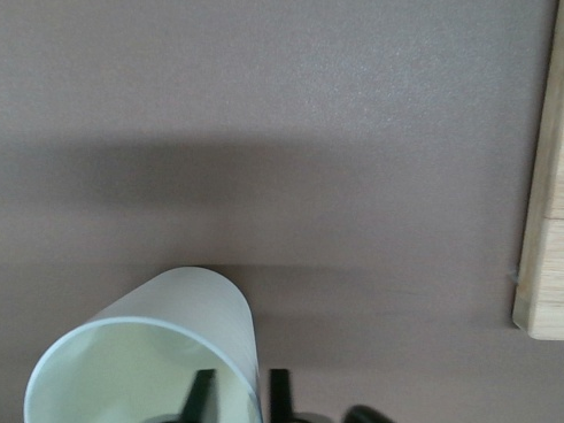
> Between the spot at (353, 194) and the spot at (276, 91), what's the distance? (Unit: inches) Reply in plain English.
The actual distance between the spot at (353, 194) and the spot at (276, 91) is close to 2.2 inches.
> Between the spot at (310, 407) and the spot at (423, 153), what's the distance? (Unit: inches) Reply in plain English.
The actual distance between the spot at (310, 407) and the spot at (423, 153) is close to 5.3 inches.
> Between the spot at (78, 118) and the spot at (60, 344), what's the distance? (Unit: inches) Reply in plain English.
The actual distance between the spot at (78, 118) and the spot at (60, 344) is close to 4.2 inches.
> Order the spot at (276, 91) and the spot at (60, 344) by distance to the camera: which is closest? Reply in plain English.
Checking the spot at (276, 91) against the spot at (60, 344), the one with less depth is the spot at (60, 344).
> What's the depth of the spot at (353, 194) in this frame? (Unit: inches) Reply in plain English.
The camera is separated from the spot at (353, 194) by 7.9 inches.
